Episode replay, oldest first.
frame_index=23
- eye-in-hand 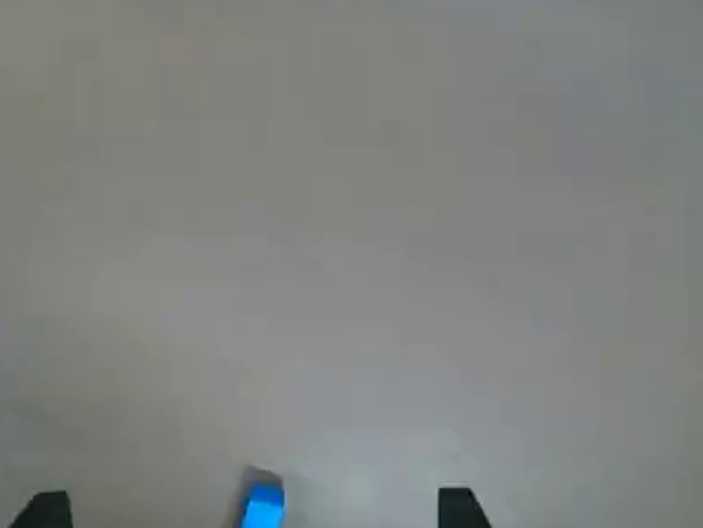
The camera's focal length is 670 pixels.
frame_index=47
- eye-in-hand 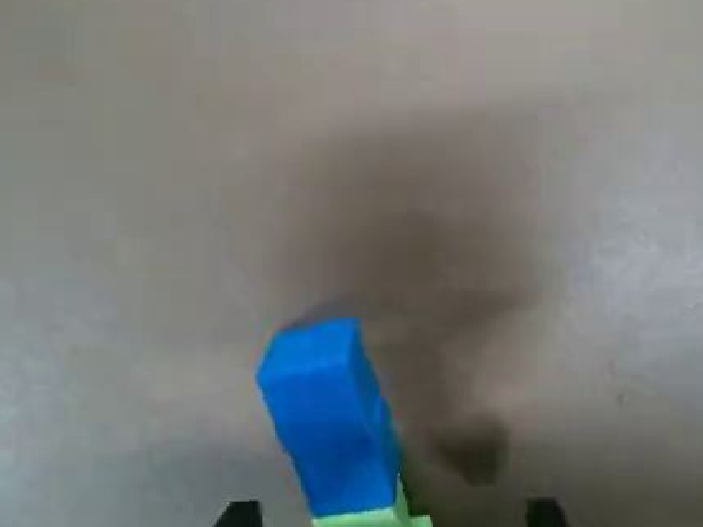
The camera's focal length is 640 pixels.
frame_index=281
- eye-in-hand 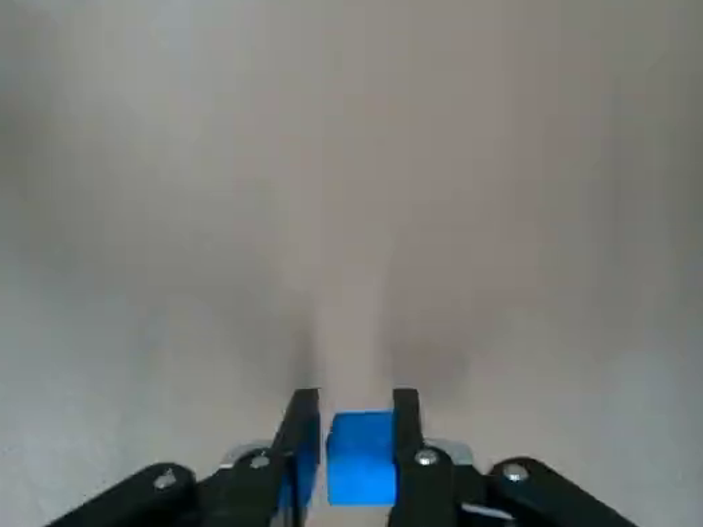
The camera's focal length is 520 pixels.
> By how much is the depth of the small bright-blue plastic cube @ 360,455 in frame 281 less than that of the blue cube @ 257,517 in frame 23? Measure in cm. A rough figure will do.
23 cm
